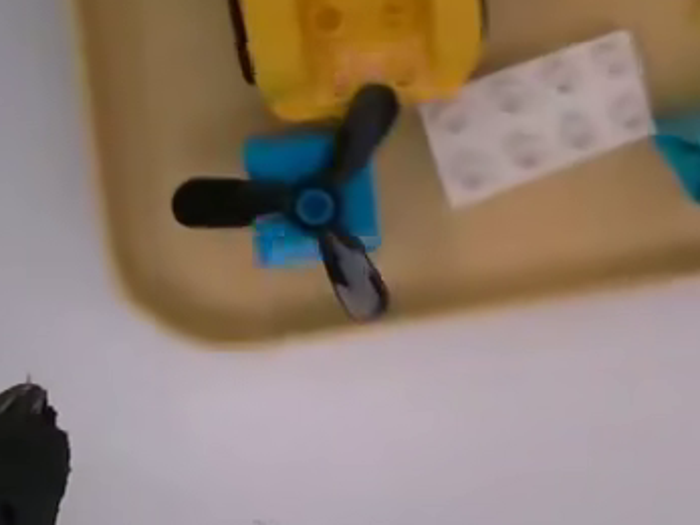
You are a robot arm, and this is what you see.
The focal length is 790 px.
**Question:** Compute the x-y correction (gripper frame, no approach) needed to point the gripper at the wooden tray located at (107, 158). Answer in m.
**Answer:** 0.085 m to the left / 0.021 m down

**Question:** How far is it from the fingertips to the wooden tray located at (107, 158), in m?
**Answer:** 0.144 m

